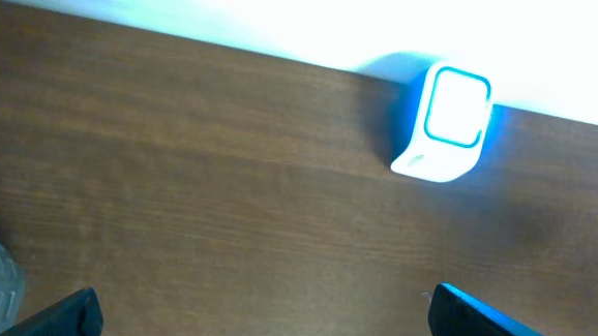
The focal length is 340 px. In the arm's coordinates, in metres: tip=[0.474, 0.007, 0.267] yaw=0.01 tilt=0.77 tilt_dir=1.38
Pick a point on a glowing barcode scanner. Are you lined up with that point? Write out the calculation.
Glowing barcode scanner: pixel (451, 104)
Spot straight below the gripper: (217, 294)
Offset right in the image ≈ 0.252 m
Offset up in the image ≈ 0.209 m
Image right, in the arm's axes = (cos(yaw), sin(yaw)) = (cos(0.01), sin(0.01)) = (1.000, 0.010)
Image up, in the arm's axes = (-sin(yaw), cos(yaw)) = (-0.010, 1.000)
Move = offset right × image right + offset up × image up = 0.252 × (1.000, 0.010) + 0.209 × (-0.010, 1.000) = (0.250, 0.212) m
Target = tip + move = (0.474, 0.007) + (0.250, 0.212) = (0.724, 0.219) m
Length of the move = √(0.250² + 0.212²) = 0.328 m
Lined up (within 0.02 m)? 0.328 ≥ 0.02, so no
